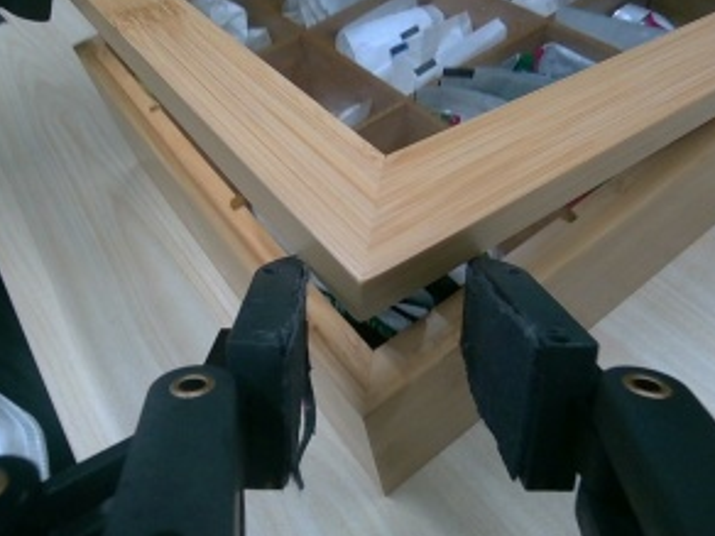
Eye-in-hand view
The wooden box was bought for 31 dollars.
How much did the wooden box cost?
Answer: 31 dollars
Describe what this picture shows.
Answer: Two black gripper fingers are at the corner of a wooden box on a light wood-grain surface, with a wooden framed top sitting askew above the base and small wrapped items visible in its compartments.
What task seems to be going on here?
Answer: The gripper seems to be handling the framed top of a wooden box.
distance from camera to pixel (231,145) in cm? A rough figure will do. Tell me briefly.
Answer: Around 11 cm.
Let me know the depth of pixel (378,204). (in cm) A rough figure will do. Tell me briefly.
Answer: Estimated at 9 cm.
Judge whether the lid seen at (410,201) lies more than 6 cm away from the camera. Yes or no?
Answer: yes
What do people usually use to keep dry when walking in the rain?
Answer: An umbrella or a raincoat
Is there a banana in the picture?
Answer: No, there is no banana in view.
